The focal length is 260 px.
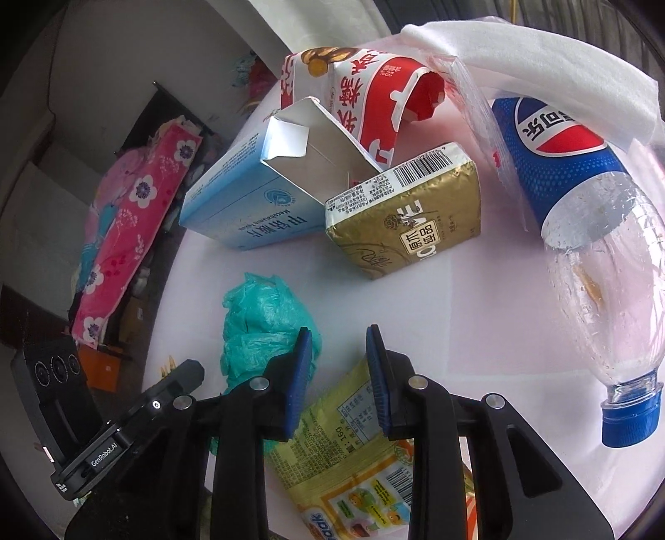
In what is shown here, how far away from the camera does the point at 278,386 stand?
8.3 centimetres

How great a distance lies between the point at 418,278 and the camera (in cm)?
14.6

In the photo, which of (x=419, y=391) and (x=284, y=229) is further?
(x=284, y=229)

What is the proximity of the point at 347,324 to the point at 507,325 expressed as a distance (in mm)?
95

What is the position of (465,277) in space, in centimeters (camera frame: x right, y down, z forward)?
(7.4, 0.2, 13.2)

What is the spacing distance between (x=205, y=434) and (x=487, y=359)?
127mm

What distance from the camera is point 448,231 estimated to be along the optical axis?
0.128 meters

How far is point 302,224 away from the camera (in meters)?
0.187

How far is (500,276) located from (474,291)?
1.7 centimetres

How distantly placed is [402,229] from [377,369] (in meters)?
0.071

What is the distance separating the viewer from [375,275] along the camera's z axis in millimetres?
156

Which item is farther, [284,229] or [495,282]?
[284,229]

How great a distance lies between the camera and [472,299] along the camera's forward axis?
124mm

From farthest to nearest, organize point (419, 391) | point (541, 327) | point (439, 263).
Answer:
point (439, 263), point (541, 327), point (419, 391)

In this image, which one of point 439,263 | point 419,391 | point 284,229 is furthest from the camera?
point 284,229

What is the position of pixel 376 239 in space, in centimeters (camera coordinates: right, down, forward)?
(2.2, -1.8, 12.8)

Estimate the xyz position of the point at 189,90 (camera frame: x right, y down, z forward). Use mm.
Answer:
(-1192, -1515, 1448)

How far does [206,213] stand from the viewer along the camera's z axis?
18.0 centimetres

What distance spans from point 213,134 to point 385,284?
251.8 centimetres

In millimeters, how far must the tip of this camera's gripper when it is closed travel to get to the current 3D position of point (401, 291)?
51

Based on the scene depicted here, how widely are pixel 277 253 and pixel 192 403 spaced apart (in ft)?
0.539

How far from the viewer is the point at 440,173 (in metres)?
0.099

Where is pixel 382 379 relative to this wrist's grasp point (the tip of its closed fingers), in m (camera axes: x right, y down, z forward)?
(0.015, -0.001, -0.050)

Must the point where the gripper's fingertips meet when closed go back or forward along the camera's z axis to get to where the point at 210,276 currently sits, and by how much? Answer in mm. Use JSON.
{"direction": "forward", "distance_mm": 127}

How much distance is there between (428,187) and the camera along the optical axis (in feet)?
0.336

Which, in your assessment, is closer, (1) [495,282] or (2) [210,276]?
(1) [495,282]

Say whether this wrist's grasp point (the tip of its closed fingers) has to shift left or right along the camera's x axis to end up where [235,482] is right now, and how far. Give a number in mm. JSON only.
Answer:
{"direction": "left", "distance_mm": 25}
